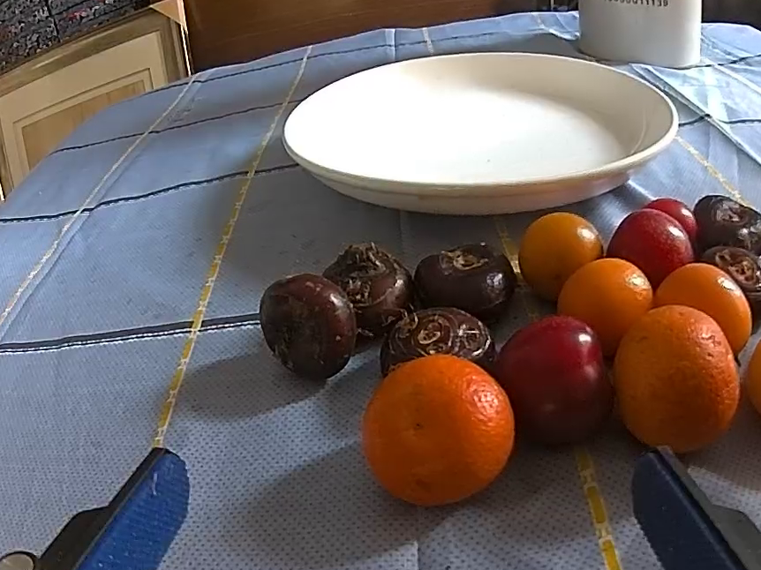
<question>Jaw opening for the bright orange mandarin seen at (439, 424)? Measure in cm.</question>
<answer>Looks like 4.4 cm.</answer>
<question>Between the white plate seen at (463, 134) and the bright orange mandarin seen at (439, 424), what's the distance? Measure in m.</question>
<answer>0.266 m</answer>
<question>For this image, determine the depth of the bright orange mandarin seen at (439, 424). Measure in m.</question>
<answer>0.145 m from the camera.</answer>
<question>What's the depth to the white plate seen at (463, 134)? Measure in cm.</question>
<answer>I'd estimate 36.3 cm.</answer>
